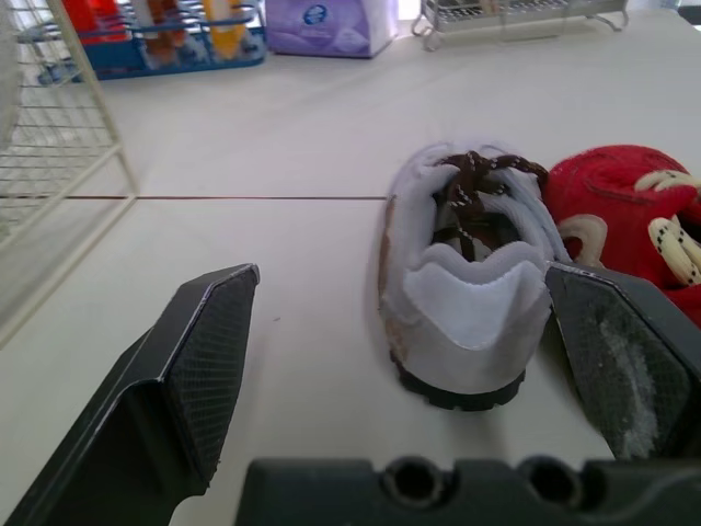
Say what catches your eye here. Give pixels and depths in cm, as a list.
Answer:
- red shoe [625, 208]: 14.3 cm

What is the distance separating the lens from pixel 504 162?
0.523ft

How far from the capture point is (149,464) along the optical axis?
6.2 cm

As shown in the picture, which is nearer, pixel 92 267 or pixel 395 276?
pixel 395 276

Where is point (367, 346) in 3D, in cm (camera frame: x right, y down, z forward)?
(0.7, 3.4, 17.0)

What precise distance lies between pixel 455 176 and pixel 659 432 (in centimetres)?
10.9

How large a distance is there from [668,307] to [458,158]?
0.104m

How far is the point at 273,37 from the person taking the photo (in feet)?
1.551

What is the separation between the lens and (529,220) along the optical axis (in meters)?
0.144

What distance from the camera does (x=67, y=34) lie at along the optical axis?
22.5 centimetres

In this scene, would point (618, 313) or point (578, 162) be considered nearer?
point (618, 313)

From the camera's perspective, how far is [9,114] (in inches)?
7.64

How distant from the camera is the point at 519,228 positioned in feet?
0.476

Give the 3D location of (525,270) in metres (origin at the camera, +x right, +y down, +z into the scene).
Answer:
(0.048, 0.002, 0.118)

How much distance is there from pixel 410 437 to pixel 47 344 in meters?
0.160

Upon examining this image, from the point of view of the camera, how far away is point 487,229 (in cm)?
15.1

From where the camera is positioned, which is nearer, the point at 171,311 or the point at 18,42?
the point at 171,311

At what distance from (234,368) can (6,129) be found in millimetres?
193
